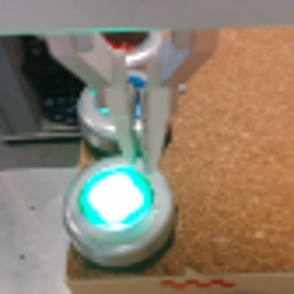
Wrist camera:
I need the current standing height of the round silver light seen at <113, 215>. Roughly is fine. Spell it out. four centimetres
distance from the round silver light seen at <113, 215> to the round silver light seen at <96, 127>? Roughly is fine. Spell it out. seven centimetres
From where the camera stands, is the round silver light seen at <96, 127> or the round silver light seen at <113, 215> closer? the round silver light seen at <113, 215>
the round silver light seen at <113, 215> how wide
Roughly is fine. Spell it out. seven centimetres
